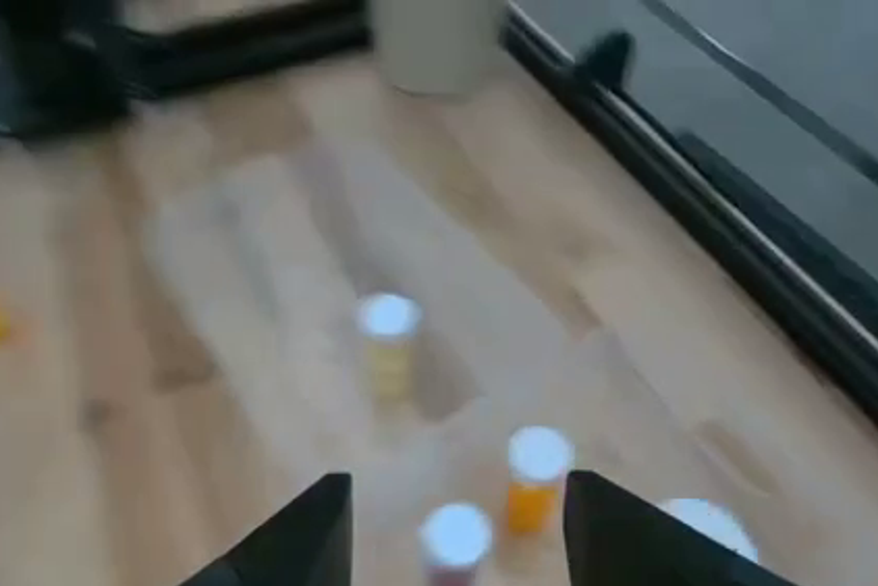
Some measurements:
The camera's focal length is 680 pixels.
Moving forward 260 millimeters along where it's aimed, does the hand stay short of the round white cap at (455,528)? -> No.
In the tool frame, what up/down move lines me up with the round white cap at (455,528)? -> Down by 9.9 centimeters.
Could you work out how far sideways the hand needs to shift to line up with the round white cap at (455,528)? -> Right by 2.1 centimeters.
